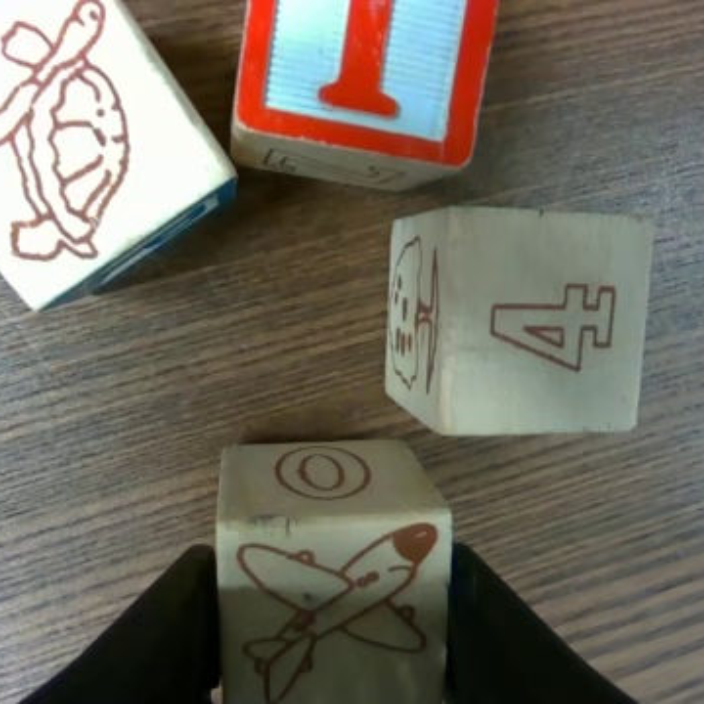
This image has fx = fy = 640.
> Checking: how far is the cream cube at (517, 282) from my camera right now?
(A) 8.3 centimetres (B) 5.5 centimetres
(A)
> Checking: how far is the circle at (321, 472) from my camera right now?
(A) 31.7 centimetres (B) 9.5 centimetres (C) 5.2 centimetres (D) 17.3 centimetres
(B)
> Which way, up or down in its own camera frame, should the end effector shift to point directly at the cream cube at (517, 282)?
(A) up (B) down
(A)
> In order to align with the cream cube at (517, 282), should the arm translate left or right?
(A) right (B) left
(A)
> The circle at (321, 472) is the target. How far do I shift sideways and vertically to align?
left by 0.1 centimetres, up by 1.5 centimetres
